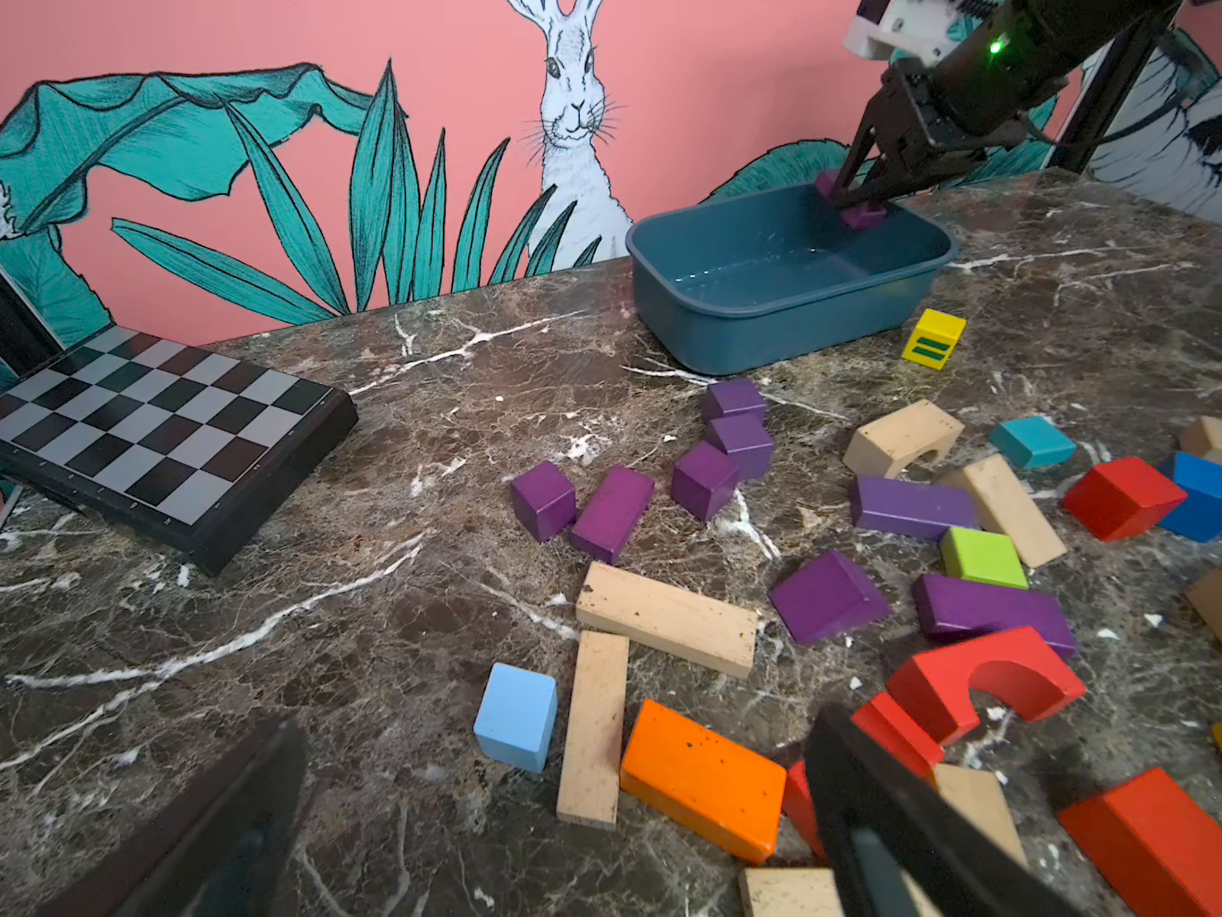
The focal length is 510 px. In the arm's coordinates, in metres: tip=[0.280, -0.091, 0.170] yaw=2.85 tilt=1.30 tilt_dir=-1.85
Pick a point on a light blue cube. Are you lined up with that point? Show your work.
Light blue cube: pixel (512, 727)
Spot straight below the gripper: (578, 897)
Offset right in the image ≈ -0.025 m
Offset up in the image ≈ 0.048 m
Image right, in the arm's axes = (cos(yaw), sin(yaw)) = (cos(2.85), sin(2.85)) = (-0.958, 0.287)
Image up, in the arm's axes = (-sin(yaw), cos(yaw)) = (-0.287, -0.958)
Move = offset right × image right + offset up × image up = -0.025 × (-0.958, 0.287) + 0.048 × (-0.287, -0.958) = (0.010, -0.053) m
New position = tip + move = (0.280, -0.091) + (0.010, -0.053) = (0.290, -0.144) m
Length of the move = √(0.010² + (-0.053)²) = 0.054 m
Lined up (within 0.02 m)? 0.054 ≥ 0.02, so no
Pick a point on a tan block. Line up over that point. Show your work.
Tan block: pixel (919, 431)
Spot straight below the gripper: (578, 897)
Offset right in the image ≈ 0.221 m
Offset up in the image ≈ 0.202 m
Image right, in the arm's axes = (cos(yaw), sin(yaw)) = (cos(2.85), sin(2.85)) = (-0.958, 0.287)
Image up, in the arm's axes = (-sin(yaw), cos(yaw)) = (-0.287, -0.958)
Move = offset right × image right + offset up × image up = 0.221 × (-0.958, 0.287) + 0.202 × (-0.287, -0.958) = (-0.270, -0.130) m
New position = tip + move = (0.280, -0.091) + (-0.270, -0.130) = (0.010, -0.221) m
Length of the move = √((-0.270)² + (-0.130)²) = 0.300 m
Already lined up (within 0.02 m)? 0.300 ≥ 0.02, so no
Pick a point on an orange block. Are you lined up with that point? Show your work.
Orange block: pixel (699, 778)
Spot straight below the gripper: (578, 897)
Offset right in the image ≈ 0.050 m
Offset up in the image ≈ 0.030 m
Image right, in the arm's axes = (cos(yaw), sin(yaw)) = (cos(2.85), sin(2.85)) = (-0.958, 0.287)
Image up, in the arm's axes = (-sin(yaw), cos(yaw)) = (-0.287, -0.958)
Move = offset right × image right + offset up × image up = 0.050 × (-0.958, 0.287) + 0.030 × (-0.287, -0.958) = (-0.057, -0.014) m
New position = tip + move = (0.280, -0.091) + (-0.057, -0.014) = (0.223, -0.105) m
Length of the move = √((-0.057)² + (-0.014)²) = 0.059 m
Lined up (within 0.02 m)? 0.059 ≥ 0.02, so no
